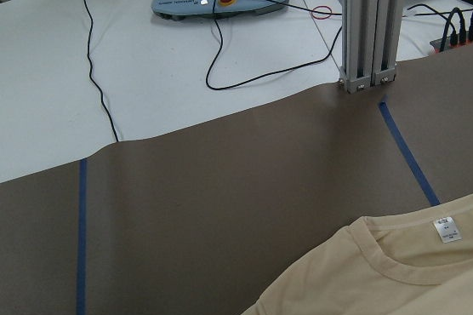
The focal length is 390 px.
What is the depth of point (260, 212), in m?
0.45
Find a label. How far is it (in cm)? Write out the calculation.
Position in the image: (448, 231)
Endpoints: (441, 218), (453, 240)
Apparent size = sqrt((453 - 441)^2 + (240 - 218)^2) = 25 px
Physical size: about 2.5 cm
Distance = focal length * physical size / apparent size = 390 * 2.5 / 25 = 39.0 cm
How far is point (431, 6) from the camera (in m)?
0.74
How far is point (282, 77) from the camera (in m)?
0.70
